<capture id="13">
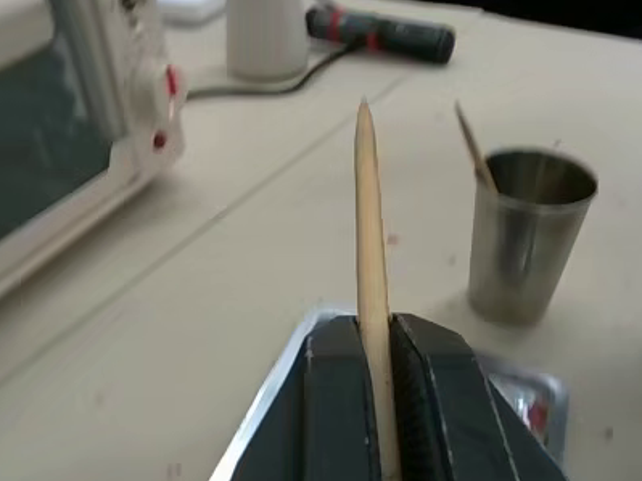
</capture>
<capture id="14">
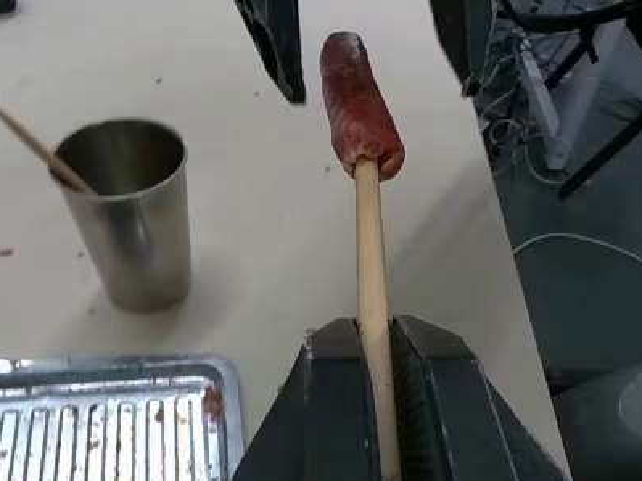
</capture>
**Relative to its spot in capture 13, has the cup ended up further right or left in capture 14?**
Left.

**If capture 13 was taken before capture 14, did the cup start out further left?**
No.

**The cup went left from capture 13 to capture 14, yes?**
Yes.

